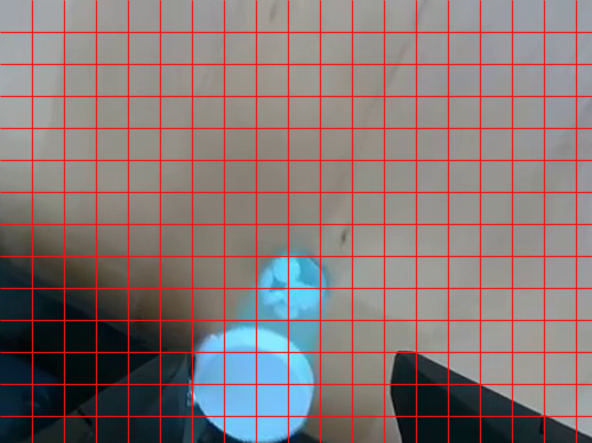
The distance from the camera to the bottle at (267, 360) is eleven centimetres.
